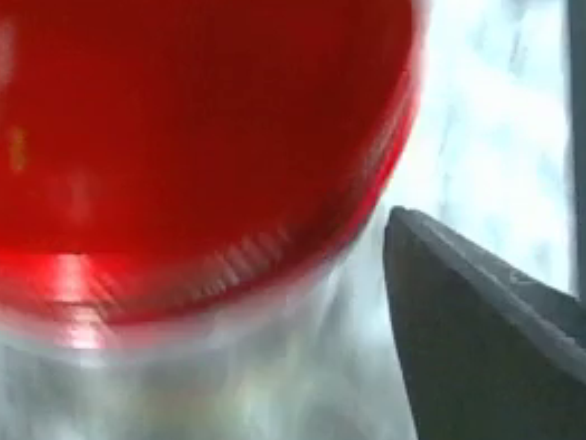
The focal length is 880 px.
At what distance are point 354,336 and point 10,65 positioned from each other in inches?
4.91

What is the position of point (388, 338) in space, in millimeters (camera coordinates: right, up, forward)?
(20, -25, 195)

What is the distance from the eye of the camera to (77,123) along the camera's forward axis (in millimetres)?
83

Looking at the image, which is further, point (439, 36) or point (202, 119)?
point (439, 36)

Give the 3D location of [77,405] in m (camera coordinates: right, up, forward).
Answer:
(-0.046, -0.039, 0.186)

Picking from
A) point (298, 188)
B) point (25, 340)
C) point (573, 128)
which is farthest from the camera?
point (573, 128)

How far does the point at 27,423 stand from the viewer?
0.605 ft

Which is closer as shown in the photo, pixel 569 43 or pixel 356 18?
pixel 356 18

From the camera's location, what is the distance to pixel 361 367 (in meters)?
0.193

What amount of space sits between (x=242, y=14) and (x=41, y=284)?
3.3 centimetres

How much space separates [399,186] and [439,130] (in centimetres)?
1.7

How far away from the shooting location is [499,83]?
0.215 metres

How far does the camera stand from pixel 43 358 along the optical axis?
0.188 metres

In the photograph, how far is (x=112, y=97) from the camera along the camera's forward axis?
8.4 cm

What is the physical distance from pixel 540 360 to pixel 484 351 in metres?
0.016

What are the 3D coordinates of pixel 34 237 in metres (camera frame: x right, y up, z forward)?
(-0.024, -0.002, 0.078)

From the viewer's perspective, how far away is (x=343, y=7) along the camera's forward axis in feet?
0.280

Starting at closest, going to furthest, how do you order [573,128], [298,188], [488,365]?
[298,188] < [488,365] < [573,128]

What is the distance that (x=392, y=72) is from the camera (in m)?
0.083

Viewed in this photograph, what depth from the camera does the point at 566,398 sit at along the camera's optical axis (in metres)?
0.087

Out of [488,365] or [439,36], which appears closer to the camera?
[488,365]

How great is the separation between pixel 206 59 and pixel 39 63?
0.055 feet
